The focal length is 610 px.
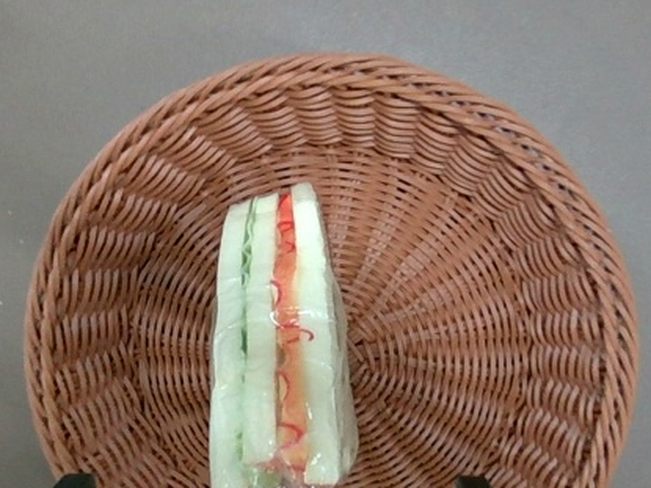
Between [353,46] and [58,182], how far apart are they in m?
0.18

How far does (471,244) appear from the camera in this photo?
12.49 inches

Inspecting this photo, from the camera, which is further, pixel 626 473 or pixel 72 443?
pixel 626 473

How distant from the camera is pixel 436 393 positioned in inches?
12.67

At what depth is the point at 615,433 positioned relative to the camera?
0.28 meters

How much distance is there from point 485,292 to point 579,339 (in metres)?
0.05

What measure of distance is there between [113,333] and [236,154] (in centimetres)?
11.6

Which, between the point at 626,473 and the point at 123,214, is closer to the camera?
the point at 123,214

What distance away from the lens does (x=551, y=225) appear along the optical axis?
0.921ft

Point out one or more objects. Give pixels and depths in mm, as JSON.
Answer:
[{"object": "basket", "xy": [510, 314], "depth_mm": 318}, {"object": "sandwich", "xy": [278, 355], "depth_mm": 240}]

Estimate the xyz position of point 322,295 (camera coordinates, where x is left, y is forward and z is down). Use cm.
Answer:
(0.1, 25.8, 2.2)

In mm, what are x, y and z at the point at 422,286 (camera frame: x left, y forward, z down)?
(-51, 317, 22)

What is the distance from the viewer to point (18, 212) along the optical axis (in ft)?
1.13

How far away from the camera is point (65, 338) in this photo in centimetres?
30.1

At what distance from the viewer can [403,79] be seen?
27.2 cm

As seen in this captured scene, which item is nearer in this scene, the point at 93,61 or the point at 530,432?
the point at 530,432

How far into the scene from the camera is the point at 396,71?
0.890 ft

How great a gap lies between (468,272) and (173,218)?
6.23 inches
